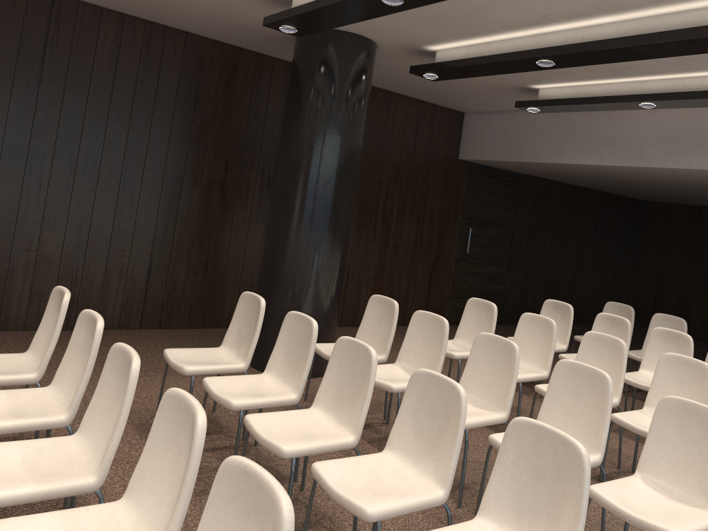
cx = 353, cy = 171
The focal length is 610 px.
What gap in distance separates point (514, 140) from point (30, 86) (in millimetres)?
5768

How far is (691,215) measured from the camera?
11434mm

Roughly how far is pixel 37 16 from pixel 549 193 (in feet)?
26.3

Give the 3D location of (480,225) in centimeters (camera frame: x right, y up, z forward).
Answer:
(195, -82, 936)

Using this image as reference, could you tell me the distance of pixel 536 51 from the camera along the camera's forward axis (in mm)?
4654

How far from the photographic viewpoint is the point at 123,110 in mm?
6066

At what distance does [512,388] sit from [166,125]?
4.32 meters

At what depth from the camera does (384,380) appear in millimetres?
4088

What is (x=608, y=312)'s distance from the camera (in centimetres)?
713

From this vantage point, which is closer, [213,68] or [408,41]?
[408,41]

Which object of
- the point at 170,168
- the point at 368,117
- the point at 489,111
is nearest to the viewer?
the point at 170,168

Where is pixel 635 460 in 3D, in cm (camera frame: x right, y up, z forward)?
(200, -206, 432)

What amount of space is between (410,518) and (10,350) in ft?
11.9

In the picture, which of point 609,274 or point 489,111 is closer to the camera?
point 489,111

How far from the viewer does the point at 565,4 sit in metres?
4.10

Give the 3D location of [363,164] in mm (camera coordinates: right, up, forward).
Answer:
(122, 100, 7896)

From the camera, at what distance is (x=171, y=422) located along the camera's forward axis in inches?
83.6

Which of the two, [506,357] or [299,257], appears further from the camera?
[299,257]

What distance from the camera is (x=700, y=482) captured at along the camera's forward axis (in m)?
2.87

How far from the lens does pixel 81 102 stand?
5.83 metres

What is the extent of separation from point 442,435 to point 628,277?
10.5 metres

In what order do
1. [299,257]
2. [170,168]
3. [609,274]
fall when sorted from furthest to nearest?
1. [609,274]
2. [170,168]
3. [299,257]

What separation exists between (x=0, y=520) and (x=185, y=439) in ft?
1.99
